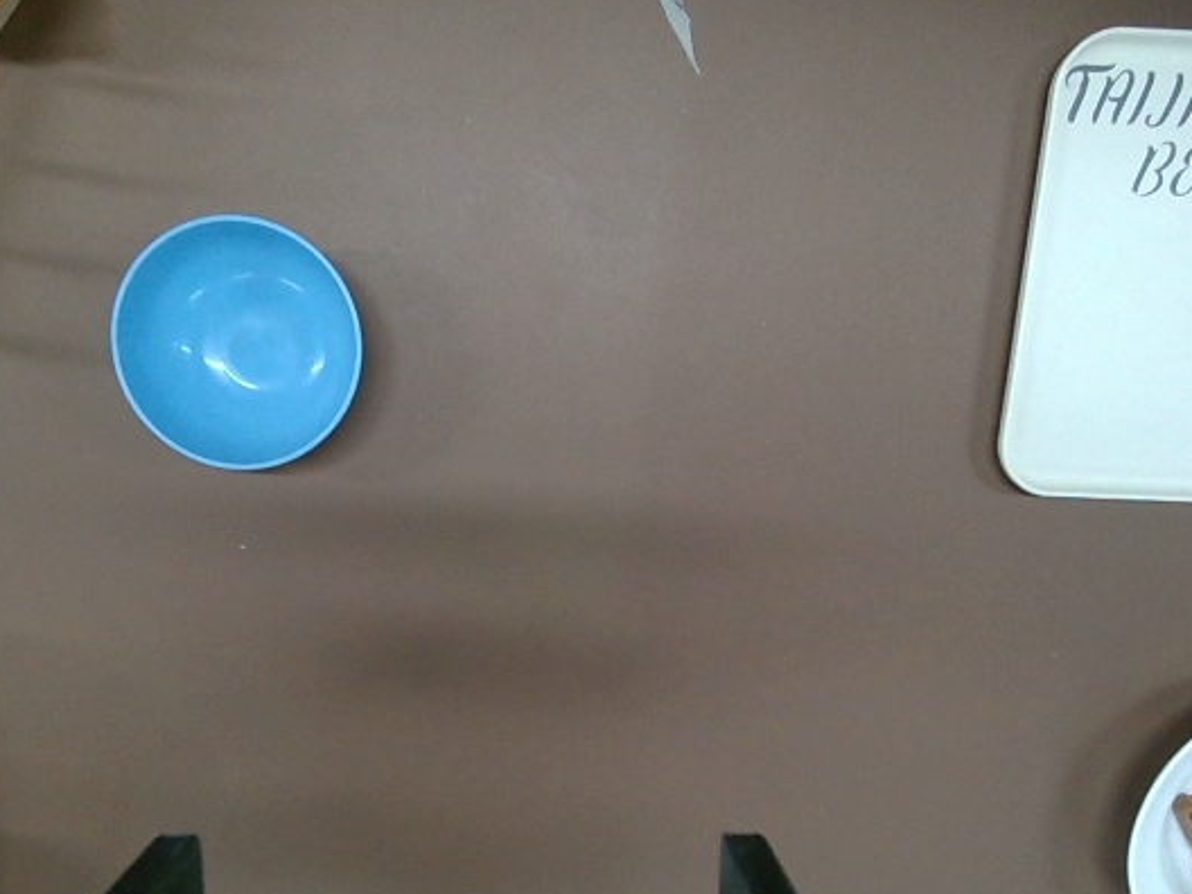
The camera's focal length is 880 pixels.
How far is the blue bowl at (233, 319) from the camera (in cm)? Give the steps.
Real span ≈ 13.5 cm
Opposite edges: (144, 250), (328, 434)
Span in the image = √((328 − 144)² + (434 − 250)²) = 260 px
Distance = focal length × real span / span in the image = 880 × 13.5 / 260 = 45.7 cm
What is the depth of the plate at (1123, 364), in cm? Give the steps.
Real span ≈ 26.9 cm
Opposite edges: (1116, 30), (1116, 497)
Span in the image = 497 − 30 = 467 px
Distance = focal length × real span / span in the image = 880 × 26.9 / 467 = 50.7 cm
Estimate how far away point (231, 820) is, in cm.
57.6
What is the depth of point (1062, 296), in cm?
51.5
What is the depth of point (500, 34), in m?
0.485
